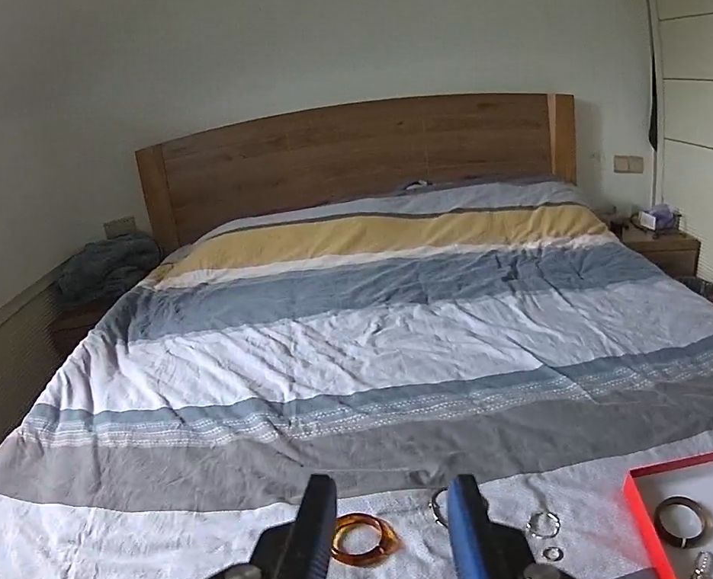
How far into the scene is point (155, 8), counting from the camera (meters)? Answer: 1.632
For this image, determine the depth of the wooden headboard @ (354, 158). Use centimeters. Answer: 185.6
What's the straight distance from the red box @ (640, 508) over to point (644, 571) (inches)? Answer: 3.0
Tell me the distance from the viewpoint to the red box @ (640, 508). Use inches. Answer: 16.4
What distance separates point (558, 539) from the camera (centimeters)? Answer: 44.0
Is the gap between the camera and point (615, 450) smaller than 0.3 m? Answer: nope
